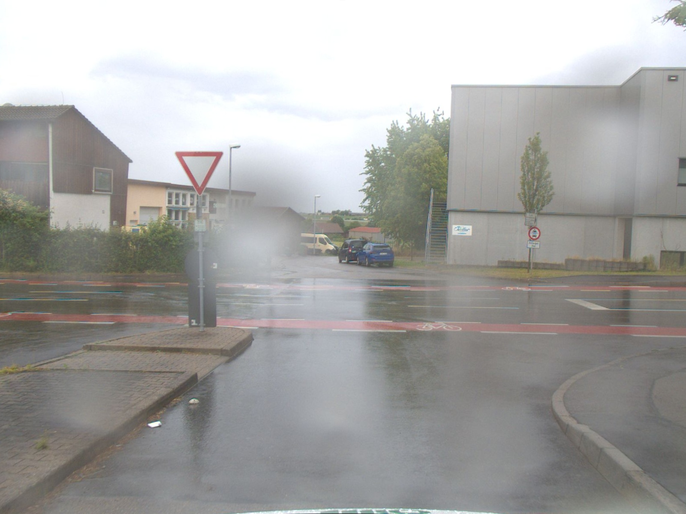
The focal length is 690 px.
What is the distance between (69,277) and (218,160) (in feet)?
64.8

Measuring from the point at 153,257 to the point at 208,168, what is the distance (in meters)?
20.6

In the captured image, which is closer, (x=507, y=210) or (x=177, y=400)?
(x=177, y=400)

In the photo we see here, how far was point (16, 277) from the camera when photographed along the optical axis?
28613 millimetres

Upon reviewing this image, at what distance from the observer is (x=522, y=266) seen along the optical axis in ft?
124

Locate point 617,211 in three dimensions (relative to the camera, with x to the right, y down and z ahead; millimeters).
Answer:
(16454, -2603, 41568)

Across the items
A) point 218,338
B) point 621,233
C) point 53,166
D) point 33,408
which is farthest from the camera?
point 621,233

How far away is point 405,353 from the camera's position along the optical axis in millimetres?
10896

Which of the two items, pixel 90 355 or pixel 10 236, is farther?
pixel 10 236

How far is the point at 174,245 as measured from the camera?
32.0 meters

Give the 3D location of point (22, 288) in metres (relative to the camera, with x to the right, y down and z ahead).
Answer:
(-13.79, 1.28, 29.71)

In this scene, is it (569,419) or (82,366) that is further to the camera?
(82,366)

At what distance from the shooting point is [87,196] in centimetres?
4078

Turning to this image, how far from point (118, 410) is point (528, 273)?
28.6 meters

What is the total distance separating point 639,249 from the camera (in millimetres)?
37334

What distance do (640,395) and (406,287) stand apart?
19.0m

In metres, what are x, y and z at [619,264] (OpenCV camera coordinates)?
(14.80, 0.41, 37.13)

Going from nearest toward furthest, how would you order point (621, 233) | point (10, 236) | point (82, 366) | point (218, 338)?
1. point (82, 366)
2. point (218, 338)
3. point (10, 236)
4. point (621, 233)

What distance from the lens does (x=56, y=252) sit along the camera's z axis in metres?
29.7

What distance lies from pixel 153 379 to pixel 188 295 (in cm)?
2567

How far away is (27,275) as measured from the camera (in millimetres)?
28918

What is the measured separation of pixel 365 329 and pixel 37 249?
2054 cm

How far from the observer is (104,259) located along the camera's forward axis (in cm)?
3032
